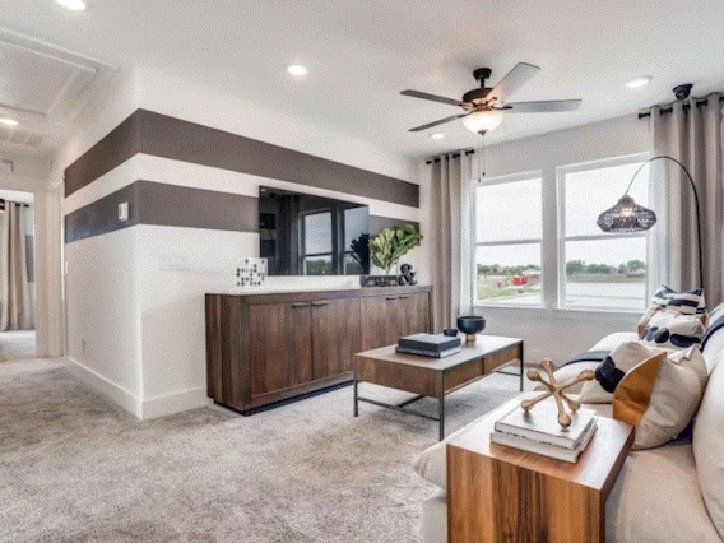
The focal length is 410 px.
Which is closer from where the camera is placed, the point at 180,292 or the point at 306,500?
the point at 306,500

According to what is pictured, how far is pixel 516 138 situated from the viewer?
15.8 feet

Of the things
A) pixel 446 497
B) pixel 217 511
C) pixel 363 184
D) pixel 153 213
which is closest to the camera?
pixel 446 497

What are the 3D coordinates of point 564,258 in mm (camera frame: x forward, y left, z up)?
(4632, -2280, 151)

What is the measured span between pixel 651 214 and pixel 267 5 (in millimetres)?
3160

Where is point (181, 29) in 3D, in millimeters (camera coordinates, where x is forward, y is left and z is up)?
(2671, 1159, 1554)

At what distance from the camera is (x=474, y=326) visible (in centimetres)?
327

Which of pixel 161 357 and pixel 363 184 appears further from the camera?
pixel 363 184

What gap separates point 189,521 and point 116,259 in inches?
94.9

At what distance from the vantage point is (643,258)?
4198 mm

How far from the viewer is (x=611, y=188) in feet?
14.3

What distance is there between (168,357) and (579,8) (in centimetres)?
371

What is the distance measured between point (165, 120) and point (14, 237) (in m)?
7.39

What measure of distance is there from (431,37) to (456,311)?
3.28m

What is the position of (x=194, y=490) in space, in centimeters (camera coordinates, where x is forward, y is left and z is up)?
(209, 84, -110)

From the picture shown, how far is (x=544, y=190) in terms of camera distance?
4.70 metres

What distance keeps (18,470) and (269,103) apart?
3231mm

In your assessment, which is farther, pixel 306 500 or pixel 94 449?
pixel 94 449

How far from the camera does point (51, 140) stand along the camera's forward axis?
15.7 feet

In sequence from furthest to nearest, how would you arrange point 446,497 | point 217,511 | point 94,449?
1. point 94,449
2. point 217,511
3. point 446,497

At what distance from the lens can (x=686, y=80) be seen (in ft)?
11.1

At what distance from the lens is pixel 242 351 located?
10.3ft

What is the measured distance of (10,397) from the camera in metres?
3.72
